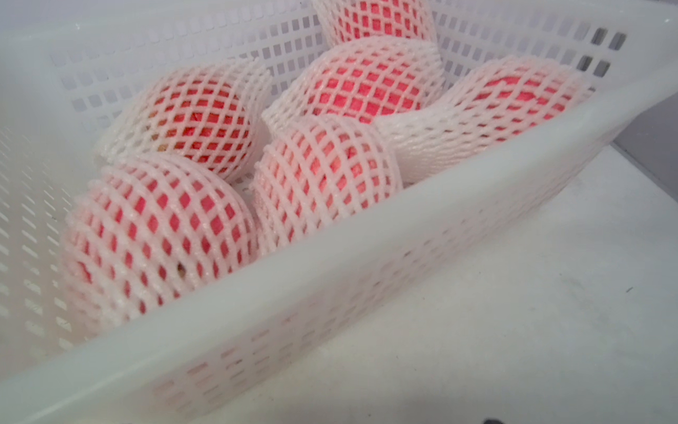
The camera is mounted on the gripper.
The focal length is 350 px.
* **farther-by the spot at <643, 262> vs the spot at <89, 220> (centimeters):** 9.9
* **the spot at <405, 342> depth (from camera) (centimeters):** 17.9
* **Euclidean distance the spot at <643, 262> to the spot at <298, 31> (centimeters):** 28.5
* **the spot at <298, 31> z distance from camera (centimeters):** 30.7
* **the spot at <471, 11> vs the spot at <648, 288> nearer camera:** spot at <648, 288>
